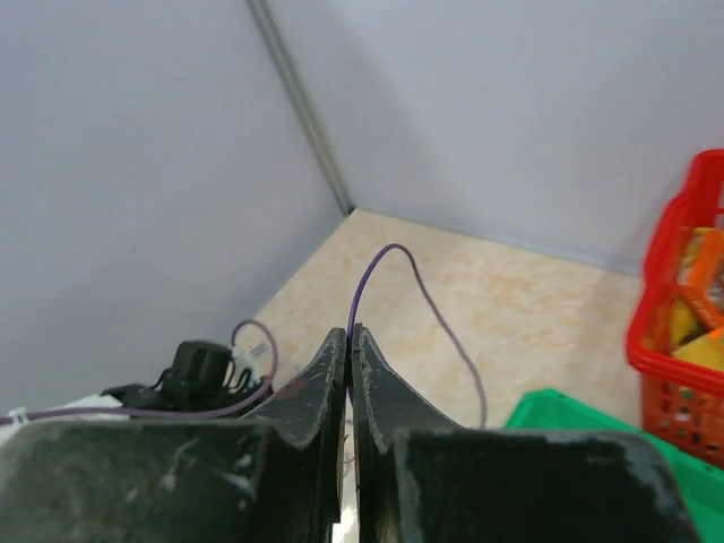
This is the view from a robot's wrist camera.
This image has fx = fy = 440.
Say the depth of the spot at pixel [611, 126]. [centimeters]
58.9 cm
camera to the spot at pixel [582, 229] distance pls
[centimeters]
73.8 cm
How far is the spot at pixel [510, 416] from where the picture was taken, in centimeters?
59.3 cm
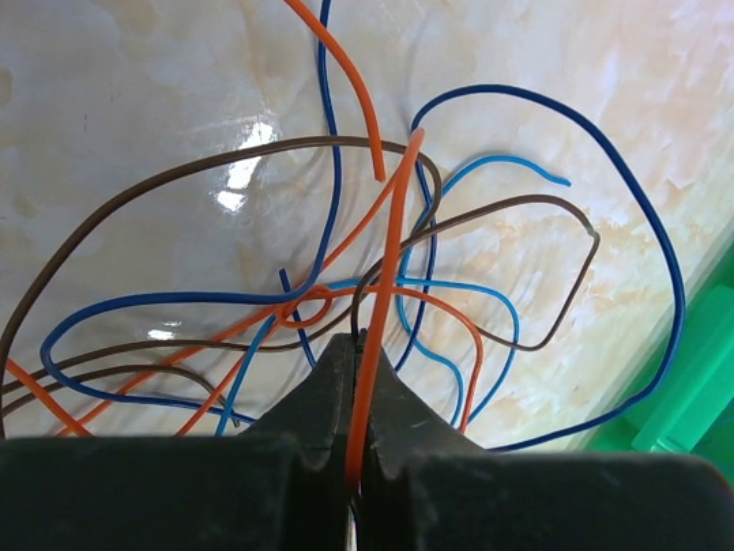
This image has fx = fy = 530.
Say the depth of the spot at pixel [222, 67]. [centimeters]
11.6 cm
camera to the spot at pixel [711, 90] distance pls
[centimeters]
23.2 cm
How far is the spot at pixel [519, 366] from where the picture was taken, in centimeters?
24.6 cm
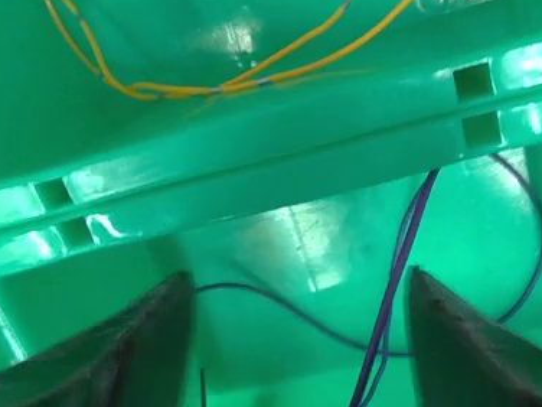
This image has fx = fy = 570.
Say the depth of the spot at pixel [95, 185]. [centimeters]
12.3 cm
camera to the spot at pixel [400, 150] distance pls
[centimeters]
11.2 cm
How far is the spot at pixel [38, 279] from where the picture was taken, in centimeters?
14.8 cm
